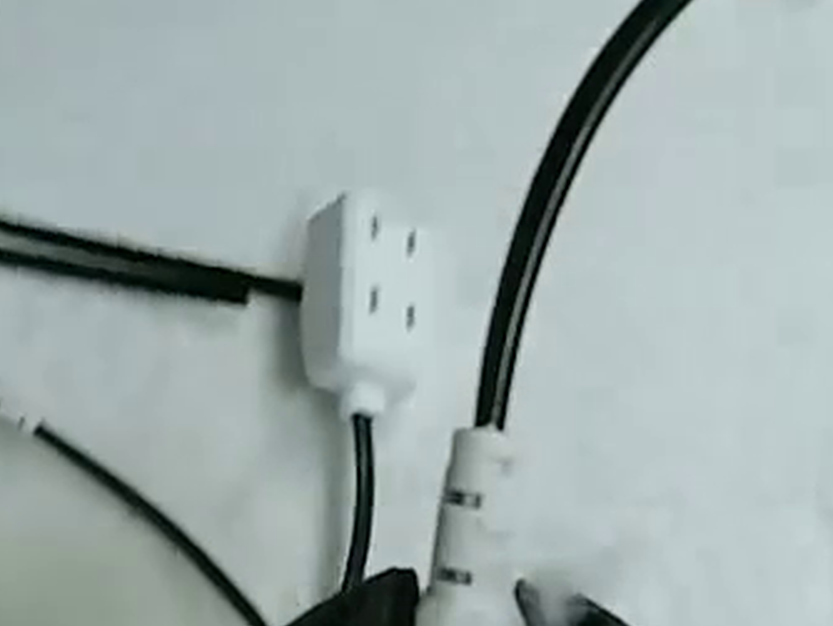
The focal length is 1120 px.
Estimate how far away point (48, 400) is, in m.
0.290
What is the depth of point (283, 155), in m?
0.323
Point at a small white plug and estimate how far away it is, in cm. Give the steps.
Position in the image: (365, 265)
Edge pixels: (361, 413), (367, 196)
Size in the image = sqrt((367 - 361)**2 + (413 - 196)**2) = 217 px
Physical size ~ 5.5 cm
Depth = focal length * physical size / size in the image = 1120 * 5.5 / 217 = 28.4 cm
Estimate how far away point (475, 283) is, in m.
0.311
